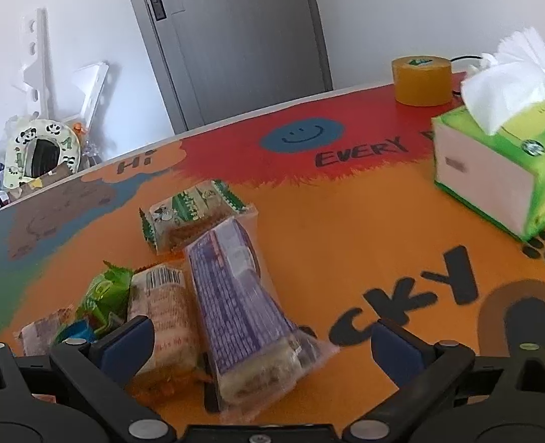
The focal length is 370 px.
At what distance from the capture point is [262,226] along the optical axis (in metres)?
0.30

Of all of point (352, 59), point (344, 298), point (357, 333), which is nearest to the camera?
point (357, 333)

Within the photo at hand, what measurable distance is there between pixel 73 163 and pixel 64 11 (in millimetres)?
781

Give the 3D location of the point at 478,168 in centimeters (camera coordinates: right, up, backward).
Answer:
(14.2, 3.7, -23.1)

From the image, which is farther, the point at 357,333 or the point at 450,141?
the point at 450,141

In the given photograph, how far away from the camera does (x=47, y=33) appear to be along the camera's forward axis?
1461mm

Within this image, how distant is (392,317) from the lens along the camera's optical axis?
7.83 inches

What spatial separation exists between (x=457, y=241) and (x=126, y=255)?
26.0 centimetres

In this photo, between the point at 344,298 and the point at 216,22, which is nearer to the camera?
the point at 344,298

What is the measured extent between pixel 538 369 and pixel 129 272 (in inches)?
8.82

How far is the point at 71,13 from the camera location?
4.754 feet

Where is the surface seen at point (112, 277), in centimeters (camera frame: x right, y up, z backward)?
(-10.6, -3.7, -23.4)

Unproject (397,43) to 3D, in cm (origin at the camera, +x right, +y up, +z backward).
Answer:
(43.4, 61.4, -114.9)

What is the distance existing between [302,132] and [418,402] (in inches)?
15.63

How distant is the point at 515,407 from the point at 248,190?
309mm

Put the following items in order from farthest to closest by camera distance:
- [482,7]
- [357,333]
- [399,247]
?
[482,7]
[399,247]
[357,333]

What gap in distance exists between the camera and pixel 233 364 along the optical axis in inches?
6.60

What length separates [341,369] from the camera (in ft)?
0.59

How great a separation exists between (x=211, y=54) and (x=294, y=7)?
19.43 inches

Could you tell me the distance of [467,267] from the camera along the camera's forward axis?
0.21m

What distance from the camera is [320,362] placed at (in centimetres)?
18.4

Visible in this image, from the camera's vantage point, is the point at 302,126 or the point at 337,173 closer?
the point at 337,173

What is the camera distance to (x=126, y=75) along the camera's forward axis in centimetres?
169.3
